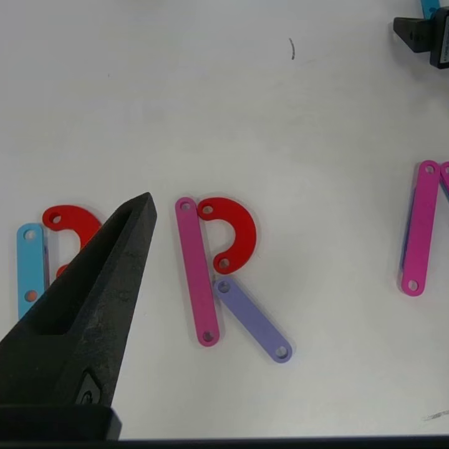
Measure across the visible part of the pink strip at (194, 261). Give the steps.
Actual size ≈ 13.1 cm
Edges: (183, 197), (210, 346)
Size in the image = √((210 − 183)² + (346 − 197)²) = 151 px
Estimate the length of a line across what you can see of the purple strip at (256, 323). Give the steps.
Actual size ≈ 8.8 cm
Edges: (217, 279), (288, 359)
Size in the image = √((288 − 217)² + (359 − 279)²) = 107 px
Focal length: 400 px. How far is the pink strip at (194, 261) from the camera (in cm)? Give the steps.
Distance = focal length × actual size ÷ size in the image = 400 × 13.1 ÷ 151 = 34.7 cm
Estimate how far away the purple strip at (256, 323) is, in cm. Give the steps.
Distance = focal length × actual size ÷ size in the image = 400 × 8.8 ÷ 107 = 32.9 cm
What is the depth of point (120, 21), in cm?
43.1
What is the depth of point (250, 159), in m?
0.385
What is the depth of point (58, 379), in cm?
6.6
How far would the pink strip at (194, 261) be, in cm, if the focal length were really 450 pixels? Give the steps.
Distance = focal length × actual size ÷ size in the image = 450 × 13.1 ÷ 151 = 39.0 cm
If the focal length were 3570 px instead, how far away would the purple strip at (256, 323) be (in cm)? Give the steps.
Distance = focal length × actual size ÷ size in the image = 3570 × 8.8 ÷ 107 = 293.6 cm
